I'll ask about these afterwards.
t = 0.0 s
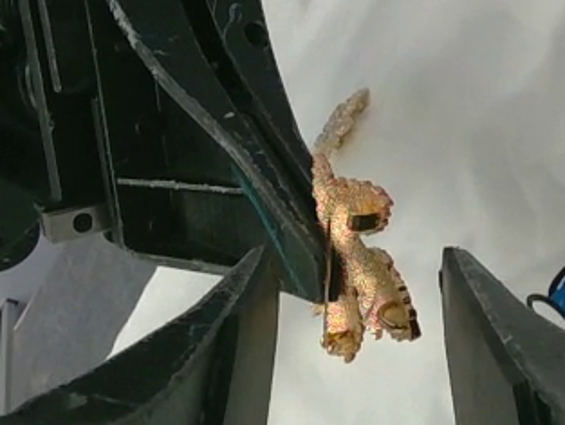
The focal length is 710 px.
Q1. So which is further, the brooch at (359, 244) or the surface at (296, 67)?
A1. the surface at (296, 67)

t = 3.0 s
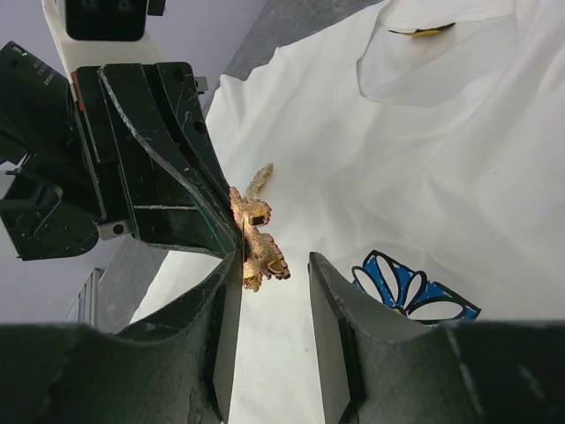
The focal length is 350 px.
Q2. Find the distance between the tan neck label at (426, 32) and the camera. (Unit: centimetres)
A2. 26.6 cm

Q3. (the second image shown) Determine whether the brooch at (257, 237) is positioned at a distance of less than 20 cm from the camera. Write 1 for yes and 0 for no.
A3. 1

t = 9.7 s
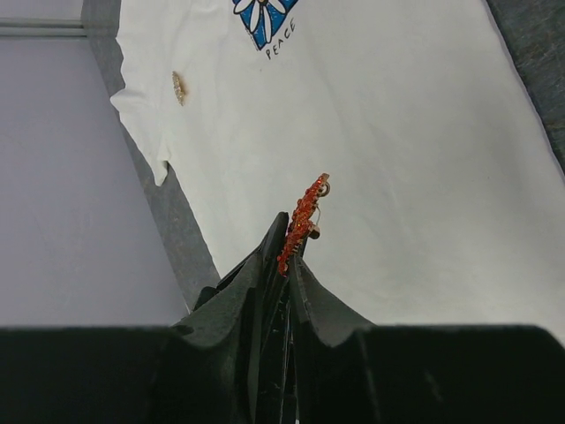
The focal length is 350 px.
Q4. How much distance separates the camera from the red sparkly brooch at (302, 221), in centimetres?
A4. 14.8 cm

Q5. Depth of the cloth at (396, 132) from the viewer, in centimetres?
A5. 25.9 cm

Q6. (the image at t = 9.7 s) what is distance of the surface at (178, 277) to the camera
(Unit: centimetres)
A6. 76.9 cm

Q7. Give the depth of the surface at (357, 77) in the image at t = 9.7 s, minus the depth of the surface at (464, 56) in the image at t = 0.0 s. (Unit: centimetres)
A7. -4.6 cm

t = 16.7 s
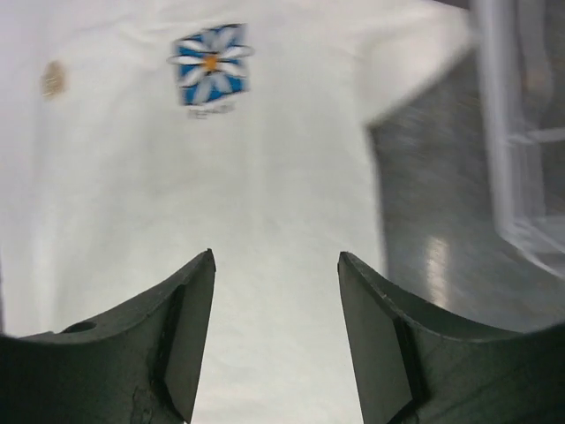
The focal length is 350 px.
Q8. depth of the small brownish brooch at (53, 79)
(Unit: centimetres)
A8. 41.0 cm

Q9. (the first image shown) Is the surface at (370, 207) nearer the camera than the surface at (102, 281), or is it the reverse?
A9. the surface at (370, 207)

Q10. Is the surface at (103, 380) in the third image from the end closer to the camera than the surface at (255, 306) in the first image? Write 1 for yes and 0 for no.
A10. 1

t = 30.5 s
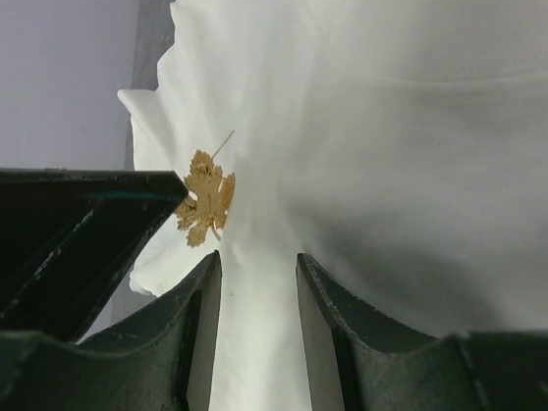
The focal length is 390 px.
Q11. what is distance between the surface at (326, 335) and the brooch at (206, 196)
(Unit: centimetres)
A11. 9.8 cm

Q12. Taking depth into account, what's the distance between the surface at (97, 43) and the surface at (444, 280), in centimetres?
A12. 52.6 cm

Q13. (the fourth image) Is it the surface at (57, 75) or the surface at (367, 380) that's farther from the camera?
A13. the surface at (57, 75)

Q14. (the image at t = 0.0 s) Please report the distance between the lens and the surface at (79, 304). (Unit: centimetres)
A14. 62.3 cm

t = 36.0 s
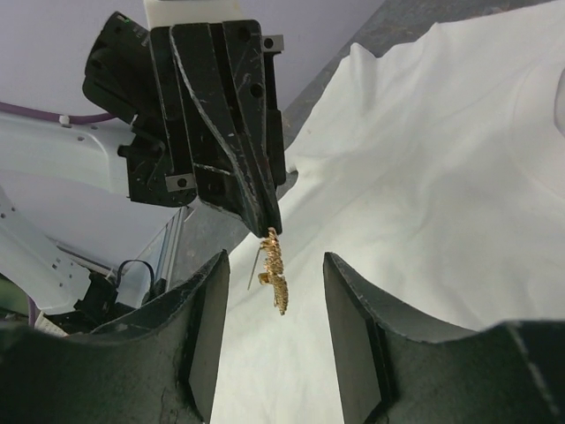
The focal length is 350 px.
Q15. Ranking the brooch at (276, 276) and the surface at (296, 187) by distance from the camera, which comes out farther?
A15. the surface at (296, 187)

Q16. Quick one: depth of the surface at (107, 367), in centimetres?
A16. 4.8 cm

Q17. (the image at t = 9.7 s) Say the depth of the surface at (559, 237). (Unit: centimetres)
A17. 20.1 cm

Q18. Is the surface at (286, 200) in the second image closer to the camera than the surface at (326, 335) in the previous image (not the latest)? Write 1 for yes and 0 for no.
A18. 0

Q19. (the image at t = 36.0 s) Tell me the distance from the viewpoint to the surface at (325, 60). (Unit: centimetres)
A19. 62.4 cm

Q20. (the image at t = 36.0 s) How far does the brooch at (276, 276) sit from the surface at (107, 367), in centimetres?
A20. 9.9 cm

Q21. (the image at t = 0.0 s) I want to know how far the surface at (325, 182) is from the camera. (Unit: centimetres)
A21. 17.3 cm

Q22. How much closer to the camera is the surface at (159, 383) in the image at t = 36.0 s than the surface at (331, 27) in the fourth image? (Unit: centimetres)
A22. 23.1 cm

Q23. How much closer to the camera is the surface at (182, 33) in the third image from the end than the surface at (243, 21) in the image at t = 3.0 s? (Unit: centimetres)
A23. 30.9 cm

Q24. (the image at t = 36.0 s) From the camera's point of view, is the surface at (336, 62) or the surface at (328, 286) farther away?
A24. the surface at (336, 62)

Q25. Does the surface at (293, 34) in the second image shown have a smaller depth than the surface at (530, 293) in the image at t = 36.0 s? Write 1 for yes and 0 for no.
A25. 0

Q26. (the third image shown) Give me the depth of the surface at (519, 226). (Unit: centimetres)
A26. 21.5 cm

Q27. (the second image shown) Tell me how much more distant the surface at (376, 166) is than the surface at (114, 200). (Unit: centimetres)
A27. 5.2 cm

